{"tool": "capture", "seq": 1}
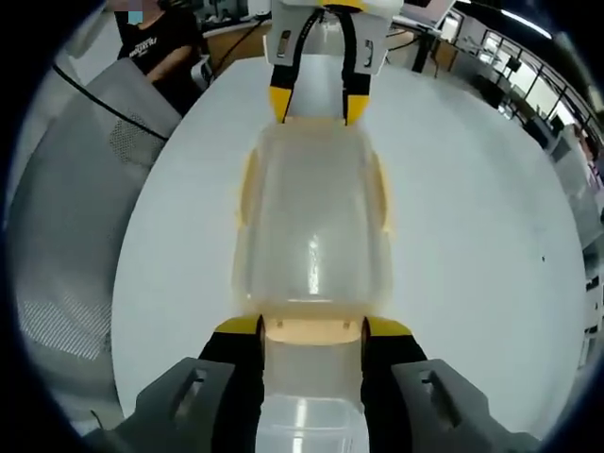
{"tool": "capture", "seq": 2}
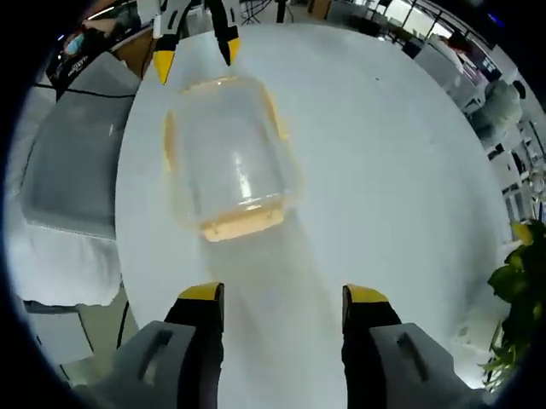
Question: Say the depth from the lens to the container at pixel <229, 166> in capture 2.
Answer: 0.214 metres

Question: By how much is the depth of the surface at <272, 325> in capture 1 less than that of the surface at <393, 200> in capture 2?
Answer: 0.113 metres

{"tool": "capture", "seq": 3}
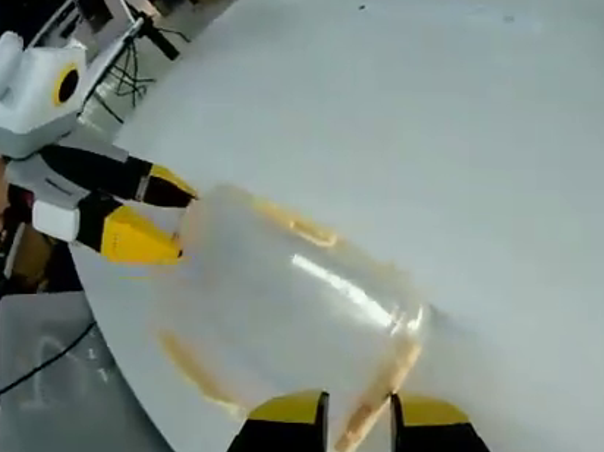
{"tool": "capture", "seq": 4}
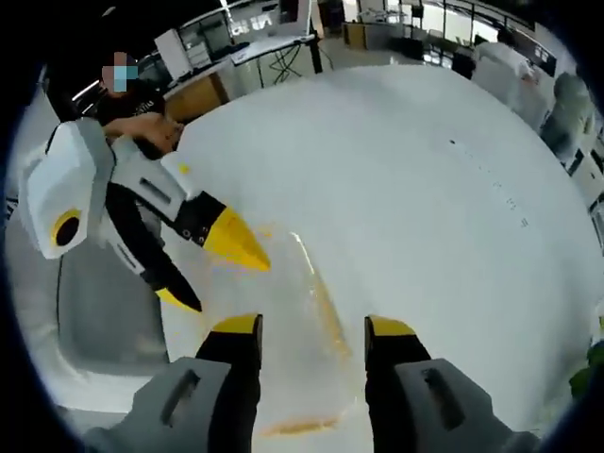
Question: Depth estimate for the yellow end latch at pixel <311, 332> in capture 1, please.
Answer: 0.107 metres

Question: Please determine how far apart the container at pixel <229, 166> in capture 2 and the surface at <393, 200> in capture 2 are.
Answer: 0.228 metres

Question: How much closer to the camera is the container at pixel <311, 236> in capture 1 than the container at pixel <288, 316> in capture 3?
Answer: 0.093 metres

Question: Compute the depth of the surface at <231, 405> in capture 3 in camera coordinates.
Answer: 0.221 metres

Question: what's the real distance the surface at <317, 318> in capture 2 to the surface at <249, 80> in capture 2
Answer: 0.387 metres

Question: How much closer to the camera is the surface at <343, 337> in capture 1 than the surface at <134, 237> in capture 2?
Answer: 0.070 metres

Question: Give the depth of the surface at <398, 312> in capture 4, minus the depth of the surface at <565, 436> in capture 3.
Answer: 0.083 metres

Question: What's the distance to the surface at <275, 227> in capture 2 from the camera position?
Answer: 0.196 metres

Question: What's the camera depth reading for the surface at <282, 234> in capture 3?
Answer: 0.261 metres

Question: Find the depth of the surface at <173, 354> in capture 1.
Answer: 0.113 metres

